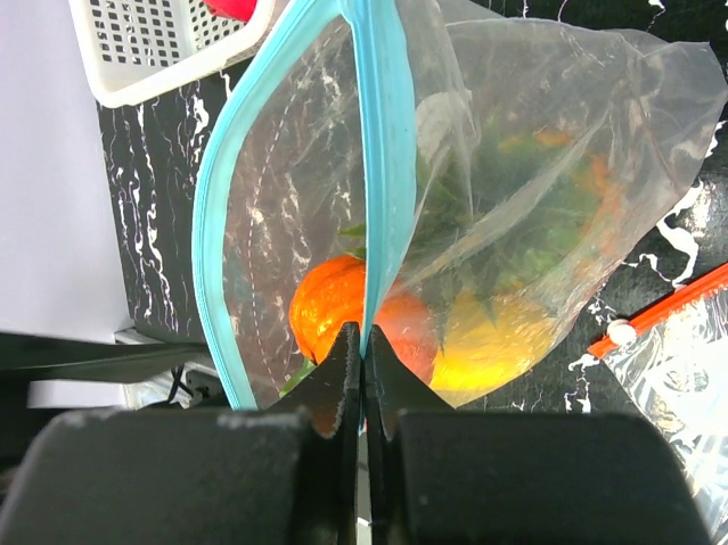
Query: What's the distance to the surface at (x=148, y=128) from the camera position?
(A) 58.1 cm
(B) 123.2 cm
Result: A
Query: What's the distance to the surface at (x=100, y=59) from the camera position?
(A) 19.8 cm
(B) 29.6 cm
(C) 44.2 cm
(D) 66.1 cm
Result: C
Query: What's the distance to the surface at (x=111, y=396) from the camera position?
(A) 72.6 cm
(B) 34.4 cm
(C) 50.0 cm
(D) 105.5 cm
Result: A
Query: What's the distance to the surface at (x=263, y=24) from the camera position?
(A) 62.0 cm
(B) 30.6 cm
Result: B
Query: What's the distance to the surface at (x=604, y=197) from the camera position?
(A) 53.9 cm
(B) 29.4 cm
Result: B
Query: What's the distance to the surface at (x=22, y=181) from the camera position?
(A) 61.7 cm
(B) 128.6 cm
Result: A
